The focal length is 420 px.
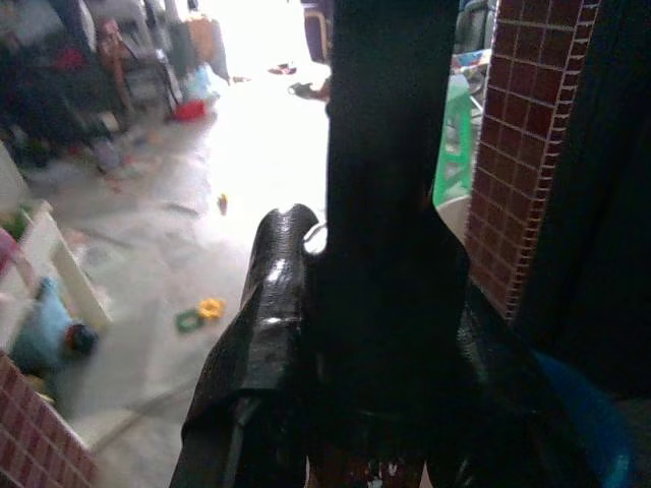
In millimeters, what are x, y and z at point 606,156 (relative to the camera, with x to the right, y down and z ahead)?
(350, -110, 521)

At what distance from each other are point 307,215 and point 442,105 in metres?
0.049

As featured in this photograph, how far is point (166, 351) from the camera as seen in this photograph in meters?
0.945

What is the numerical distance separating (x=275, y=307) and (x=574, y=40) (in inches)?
20.48

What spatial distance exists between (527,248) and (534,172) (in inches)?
4.57

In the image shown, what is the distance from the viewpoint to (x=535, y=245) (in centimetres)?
59.0

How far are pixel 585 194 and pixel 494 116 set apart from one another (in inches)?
6.37

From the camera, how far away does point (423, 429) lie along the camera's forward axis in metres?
0.063

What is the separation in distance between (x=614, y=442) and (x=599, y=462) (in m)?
0.036

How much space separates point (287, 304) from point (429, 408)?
2.7 cm

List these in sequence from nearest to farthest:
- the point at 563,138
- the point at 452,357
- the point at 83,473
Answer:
1. the point at 452,357
2. the point at 563,138
3. the point at 83,473

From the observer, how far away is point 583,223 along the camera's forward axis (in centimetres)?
57.9

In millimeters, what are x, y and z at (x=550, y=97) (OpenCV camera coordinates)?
(261, -173, 488)

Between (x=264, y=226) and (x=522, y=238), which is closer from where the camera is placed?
(x=264, y=226)

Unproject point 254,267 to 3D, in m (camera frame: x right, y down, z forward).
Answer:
(-0.014, 0.005, 0.078)

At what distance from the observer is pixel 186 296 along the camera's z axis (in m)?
1.073

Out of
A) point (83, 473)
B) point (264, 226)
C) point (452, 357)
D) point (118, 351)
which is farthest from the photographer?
point (118, 351)

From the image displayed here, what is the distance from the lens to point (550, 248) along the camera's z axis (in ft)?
1.958

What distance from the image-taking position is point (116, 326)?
100.9 centimetres

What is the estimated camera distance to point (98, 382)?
895 millimetres

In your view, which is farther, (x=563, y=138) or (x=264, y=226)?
(x=563, y=138)

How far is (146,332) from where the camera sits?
98.9 centimetres

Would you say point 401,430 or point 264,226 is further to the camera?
point 264,226
